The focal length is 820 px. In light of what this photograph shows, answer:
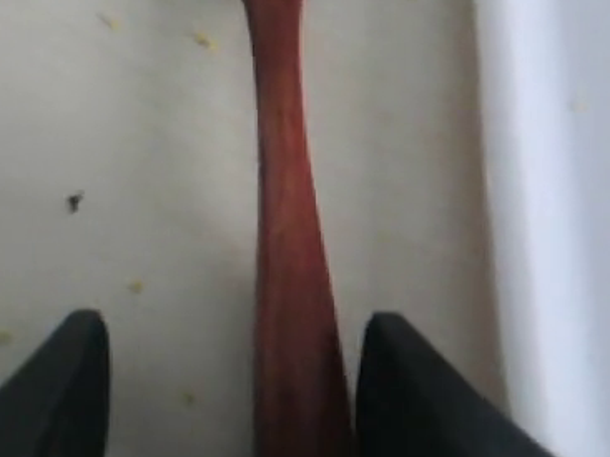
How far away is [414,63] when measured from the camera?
15.8cm

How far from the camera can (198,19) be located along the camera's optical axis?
0.155 m

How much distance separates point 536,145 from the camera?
150mm

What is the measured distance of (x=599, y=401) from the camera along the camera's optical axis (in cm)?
14.2

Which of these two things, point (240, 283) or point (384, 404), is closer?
point (384, 404)

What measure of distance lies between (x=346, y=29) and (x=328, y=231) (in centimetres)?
4.2

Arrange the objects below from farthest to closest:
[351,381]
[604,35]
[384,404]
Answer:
[604,35], [351,381], [384,404]

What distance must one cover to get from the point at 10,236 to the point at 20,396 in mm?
54

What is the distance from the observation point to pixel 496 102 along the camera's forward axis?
0.151 m

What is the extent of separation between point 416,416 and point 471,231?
6.2 cm

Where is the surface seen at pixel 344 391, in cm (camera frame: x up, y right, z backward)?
(-2.4, 0.6, -12.4)

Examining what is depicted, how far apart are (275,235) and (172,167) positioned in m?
0.026

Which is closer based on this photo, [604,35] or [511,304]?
[511,304]

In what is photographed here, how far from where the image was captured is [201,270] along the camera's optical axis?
14.1 centimetres

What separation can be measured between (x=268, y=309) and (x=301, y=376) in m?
0.012

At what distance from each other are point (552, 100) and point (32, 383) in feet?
0.351

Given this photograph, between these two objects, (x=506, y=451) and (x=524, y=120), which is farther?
(x=524, y=120)

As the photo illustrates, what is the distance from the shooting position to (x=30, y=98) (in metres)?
0.145

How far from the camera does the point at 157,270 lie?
14.0 cm

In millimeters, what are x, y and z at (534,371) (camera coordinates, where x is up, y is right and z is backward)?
(-23, 36, -138)

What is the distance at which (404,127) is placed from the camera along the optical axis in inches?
6.07

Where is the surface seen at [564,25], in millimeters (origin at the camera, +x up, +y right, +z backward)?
(40, 51, -163)

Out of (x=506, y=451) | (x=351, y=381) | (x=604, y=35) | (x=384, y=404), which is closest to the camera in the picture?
(x=506, y=451)
